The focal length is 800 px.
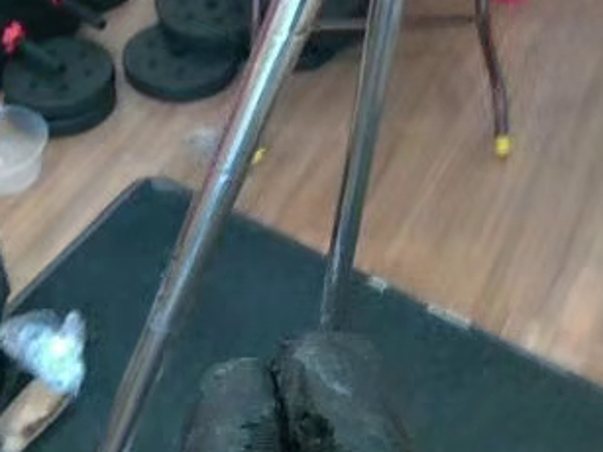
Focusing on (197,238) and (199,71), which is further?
(199,71)

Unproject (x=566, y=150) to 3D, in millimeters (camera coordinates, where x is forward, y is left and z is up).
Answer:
(1441, -466, 132)

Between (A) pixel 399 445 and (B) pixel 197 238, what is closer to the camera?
(A) pixel 399 445

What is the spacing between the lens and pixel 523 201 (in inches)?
52.93

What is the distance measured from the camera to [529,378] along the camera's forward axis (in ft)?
3.601

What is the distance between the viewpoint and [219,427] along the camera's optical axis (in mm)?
79

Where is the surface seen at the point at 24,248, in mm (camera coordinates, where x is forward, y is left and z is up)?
(1165, 416, -34)

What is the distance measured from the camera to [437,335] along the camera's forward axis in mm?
1133

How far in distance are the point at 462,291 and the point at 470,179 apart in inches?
9.59

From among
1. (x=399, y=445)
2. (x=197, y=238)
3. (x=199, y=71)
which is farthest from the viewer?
(x=199, y=71)

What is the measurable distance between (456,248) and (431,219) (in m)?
0.068

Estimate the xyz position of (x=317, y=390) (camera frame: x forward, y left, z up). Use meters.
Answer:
(0.079, -0.002, -0.016)

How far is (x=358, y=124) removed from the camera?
0.550 metres

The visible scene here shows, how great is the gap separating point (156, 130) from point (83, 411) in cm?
55.3

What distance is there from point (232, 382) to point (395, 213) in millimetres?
1221

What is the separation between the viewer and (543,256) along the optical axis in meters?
1.270

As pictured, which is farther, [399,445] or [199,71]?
[199,71]

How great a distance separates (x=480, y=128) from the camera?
57.20 inches

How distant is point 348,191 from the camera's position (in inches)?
22.65

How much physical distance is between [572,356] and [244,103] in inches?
35.24

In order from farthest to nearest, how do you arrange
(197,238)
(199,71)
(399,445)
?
(199,71), (197,238), (399,445)

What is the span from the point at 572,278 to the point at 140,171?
2.294 ft

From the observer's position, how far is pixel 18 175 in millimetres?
1246
